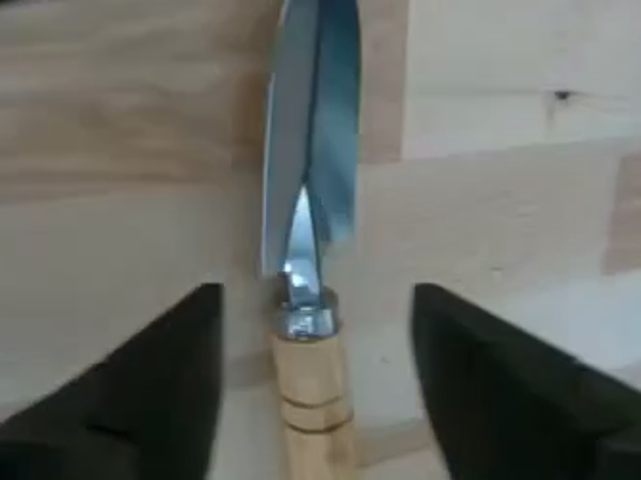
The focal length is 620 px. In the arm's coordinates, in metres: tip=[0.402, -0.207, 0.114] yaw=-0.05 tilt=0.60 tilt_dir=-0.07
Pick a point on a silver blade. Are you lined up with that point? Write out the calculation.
Silver blade: at (310, 146)
Going straight down, the gripper lands at: (200, 233)
Gap right in the image ≈ 0.016 m
Gap up in the image ≈ 0.023 m
Image right, in the arm's axes = (cos(yaw), sin(yaw)) = (cos(-0.05), sin(-0.05)) = (0.999, -0.050)
Image up, in the arm's axes = (-sin(yaw), cos(yaw)) = (0.050, 0.999)
Move = gap right × image right + gap up × image up = 0.016 × (0.999, -0.050) + 0.023 × (0.050, 0.999) = (0.017, 0.022) m
New position = tip + move = (0.402, -0.207) + (0.017, 0.022) = (0.419, -0.185) m
Distance to move = √(0.017² + 0.022²) = 0.028 m
Lined up (within 0.02 m)? 0.028 ≥ 0.02, so no
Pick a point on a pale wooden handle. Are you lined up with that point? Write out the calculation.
Pale wooden handle: at (314, 440)
Going straight down, the gripper lands at: (200, 233)
Gap right in the image ≈ 0.016 m
Gap up in the image ≈ -0.050 m
Image right, in the arm's axes = (cos(yaw), sin(yaw)) = (cos(-0.05), sin(-0.05)) = (0.999, -0.050)
Image up, in the arm's axes = (-sin(yaw), cos(yaw)) = (0.050, 0.999)
Move = gap right × image right + gap up × image up = 0.016 × (0.999, -0.050) + (-0.050) × (0.050, 0.999) = (0.013, -0.051) m
New position = tip + move = (0.402, -0.207) + (0.013, -0.051) = (0.415, -0.258) m
Distance to move = √(0.013² + (-0.051)²) = 0.053 m
Lined up (within 0.02 m)? 0.053 ≥ 0.02, so no
